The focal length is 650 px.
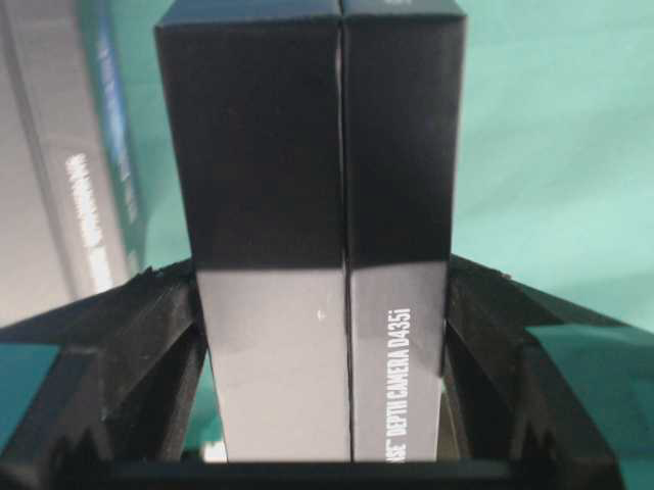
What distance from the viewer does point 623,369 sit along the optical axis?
0.090 metres

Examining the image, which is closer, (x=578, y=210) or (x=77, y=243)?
(x=77, y=243)

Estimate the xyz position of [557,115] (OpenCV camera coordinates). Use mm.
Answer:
(136, -71, 367)

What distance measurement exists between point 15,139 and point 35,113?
12 mm

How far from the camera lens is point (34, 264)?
253 millimetres

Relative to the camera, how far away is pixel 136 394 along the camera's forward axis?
0.424ft

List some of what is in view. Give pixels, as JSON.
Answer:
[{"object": "box", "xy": [308, 153]}]

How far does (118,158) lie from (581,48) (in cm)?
24.9

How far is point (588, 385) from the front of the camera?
89 mm

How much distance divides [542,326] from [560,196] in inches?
12.39

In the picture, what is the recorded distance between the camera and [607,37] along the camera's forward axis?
350 millimetres

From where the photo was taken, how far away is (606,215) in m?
0.410

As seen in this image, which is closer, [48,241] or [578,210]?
[48,241]

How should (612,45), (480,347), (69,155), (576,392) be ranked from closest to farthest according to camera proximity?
(576,392)
(480,347)
(69,155)
(612,45)

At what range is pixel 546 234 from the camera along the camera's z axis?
408 mm

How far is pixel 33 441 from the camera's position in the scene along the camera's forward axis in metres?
0.081

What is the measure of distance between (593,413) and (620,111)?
1.094 feet

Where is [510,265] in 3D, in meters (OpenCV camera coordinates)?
(0.124, 0.016, 0.416)
